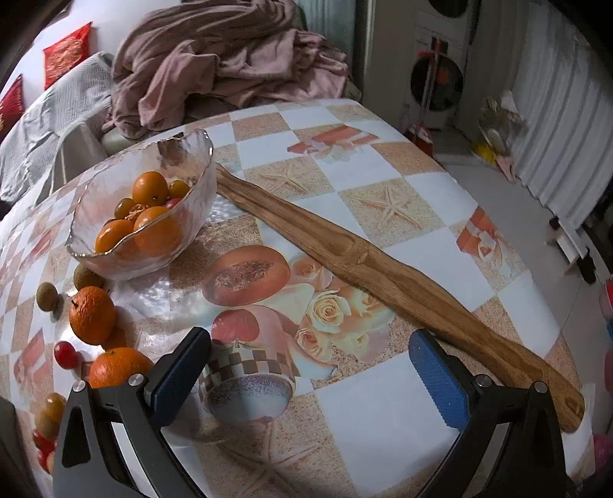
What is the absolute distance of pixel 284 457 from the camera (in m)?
0.08

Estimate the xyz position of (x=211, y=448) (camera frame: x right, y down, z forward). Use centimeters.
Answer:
(-4.6, 8.7, 7.7)

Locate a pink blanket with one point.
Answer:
(230, 58)

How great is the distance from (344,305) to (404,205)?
0.10 m

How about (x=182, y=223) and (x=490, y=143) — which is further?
(x=490, y=143)

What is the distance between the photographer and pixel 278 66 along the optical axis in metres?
0.49

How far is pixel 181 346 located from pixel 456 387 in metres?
0.11

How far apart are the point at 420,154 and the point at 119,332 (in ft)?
1.01

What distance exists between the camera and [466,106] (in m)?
1.35

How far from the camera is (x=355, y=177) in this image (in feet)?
0.62

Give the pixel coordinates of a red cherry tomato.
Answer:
(64, 354)

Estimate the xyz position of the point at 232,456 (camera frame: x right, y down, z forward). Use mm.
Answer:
(-35, 89, 76)

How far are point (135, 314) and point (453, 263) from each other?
20.8 centimetres

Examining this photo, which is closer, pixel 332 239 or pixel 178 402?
pixel 178 402

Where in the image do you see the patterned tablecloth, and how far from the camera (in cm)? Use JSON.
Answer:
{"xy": [422, 199], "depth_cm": 17.1}

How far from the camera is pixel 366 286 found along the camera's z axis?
121mm

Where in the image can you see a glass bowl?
[184,215]

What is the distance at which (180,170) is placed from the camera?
0.17 meters

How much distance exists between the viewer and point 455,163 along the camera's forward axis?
1305 millimetres

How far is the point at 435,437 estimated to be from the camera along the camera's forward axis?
7.8 cm

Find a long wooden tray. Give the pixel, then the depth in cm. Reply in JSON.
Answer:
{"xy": [345, 245], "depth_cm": 13.2}

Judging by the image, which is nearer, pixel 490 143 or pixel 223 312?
pixel 223 312
